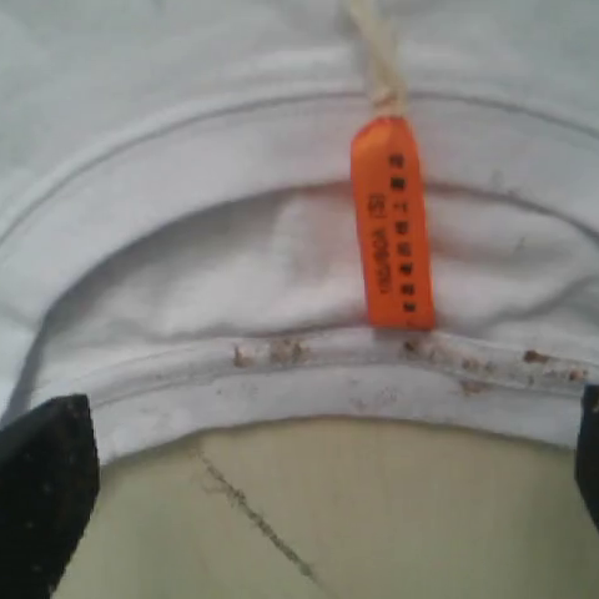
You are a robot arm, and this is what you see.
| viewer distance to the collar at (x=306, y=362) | 14.2 cm |
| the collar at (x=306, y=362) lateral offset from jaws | Left: 0.7 cm |
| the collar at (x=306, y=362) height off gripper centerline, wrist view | Up: 0.2 cm |
